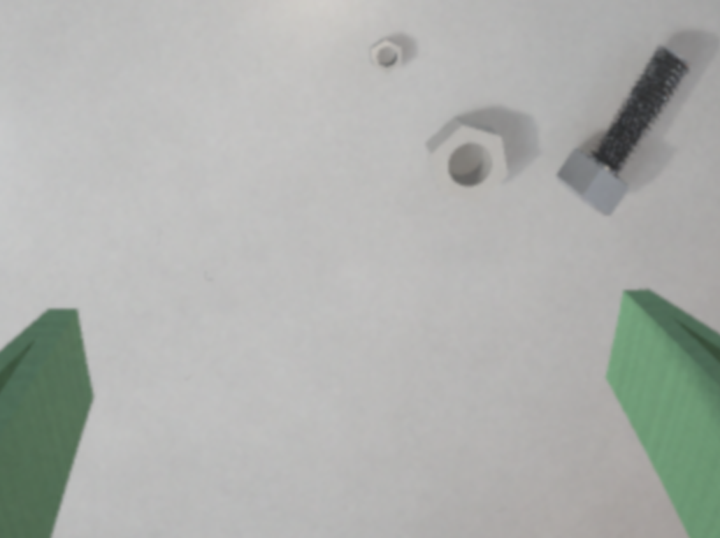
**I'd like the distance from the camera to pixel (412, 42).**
0.306 m.

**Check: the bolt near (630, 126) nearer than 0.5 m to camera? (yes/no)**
Yes.

